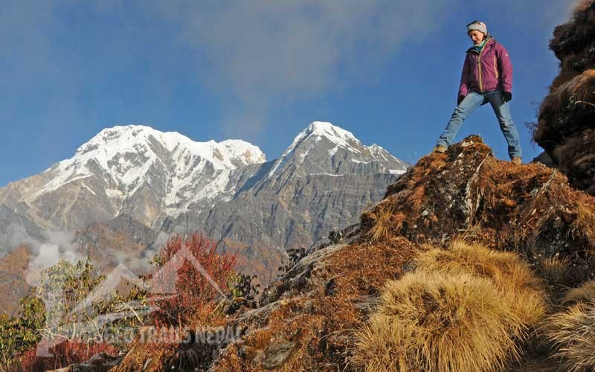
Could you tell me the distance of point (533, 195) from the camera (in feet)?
25.9

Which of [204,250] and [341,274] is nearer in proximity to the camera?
[341,274]

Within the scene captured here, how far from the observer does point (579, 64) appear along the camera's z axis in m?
14.1

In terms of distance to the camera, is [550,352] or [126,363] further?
[126,363]

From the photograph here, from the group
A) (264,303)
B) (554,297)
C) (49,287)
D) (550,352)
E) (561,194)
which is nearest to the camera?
(550,352)

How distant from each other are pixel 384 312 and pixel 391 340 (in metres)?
0.49

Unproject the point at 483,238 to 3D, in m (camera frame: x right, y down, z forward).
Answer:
(3.58, 1.01, 7.81)

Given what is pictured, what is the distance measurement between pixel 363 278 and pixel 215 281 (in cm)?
434

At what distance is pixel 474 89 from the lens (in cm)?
969

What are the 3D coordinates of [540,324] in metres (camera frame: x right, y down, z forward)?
(3.18, 1.81, 5.29)

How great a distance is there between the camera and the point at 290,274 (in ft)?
32.8

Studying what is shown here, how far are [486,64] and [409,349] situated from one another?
7.22 meters

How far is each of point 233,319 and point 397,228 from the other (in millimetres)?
3915

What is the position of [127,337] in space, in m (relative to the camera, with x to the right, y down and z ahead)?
(-5.60, 4.99, 13.34)

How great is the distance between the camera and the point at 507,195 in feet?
27.2

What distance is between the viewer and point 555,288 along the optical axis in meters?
6.16

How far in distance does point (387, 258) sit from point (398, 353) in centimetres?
298

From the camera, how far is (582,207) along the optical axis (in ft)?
23.5

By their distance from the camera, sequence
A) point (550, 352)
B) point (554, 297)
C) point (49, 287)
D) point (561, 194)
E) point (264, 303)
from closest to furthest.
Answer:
1. point (550, 352)
2. point (554, 297)
3. point (561, 194)
4. point (264, 303)
5. point (49, 287)

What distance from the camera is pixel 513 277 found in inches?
249

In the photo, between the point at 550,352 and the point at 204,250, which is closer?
the point at 550,352

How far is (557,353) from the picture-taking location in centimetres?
451

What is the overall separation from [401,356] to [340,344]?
2.86ft
